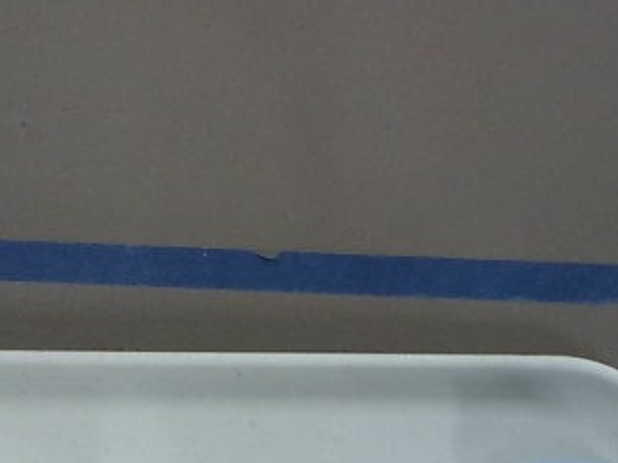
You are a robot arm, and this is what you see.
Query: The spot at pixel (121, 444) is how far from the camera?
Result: 21.4 centimetres
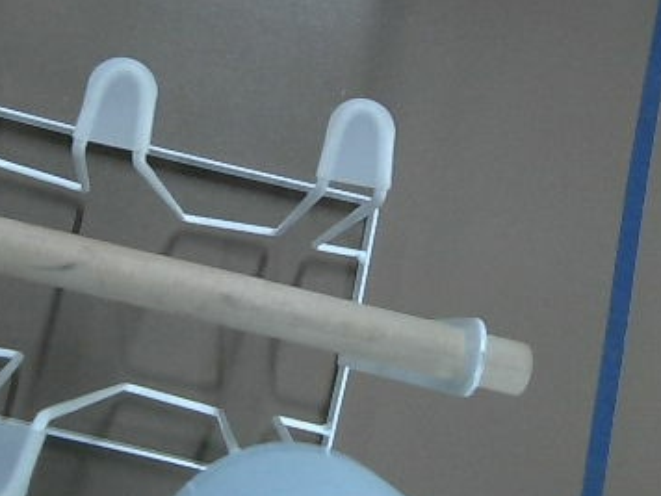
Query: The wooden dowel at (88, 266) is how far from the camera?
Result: 20.4 centimetres
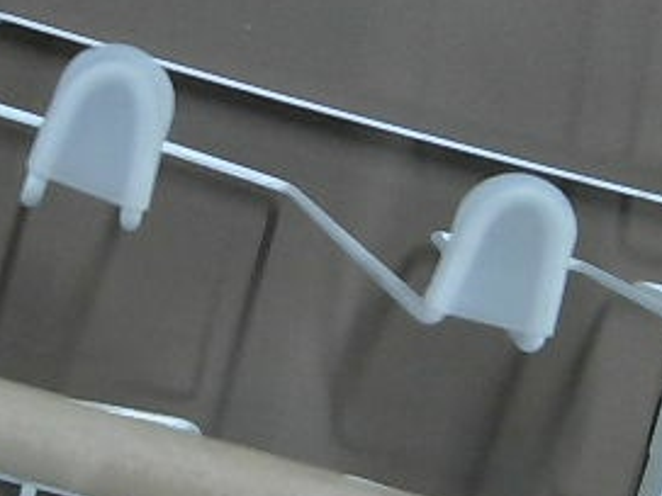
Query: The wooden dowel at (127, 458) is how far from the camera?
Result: 16.5 centimetres
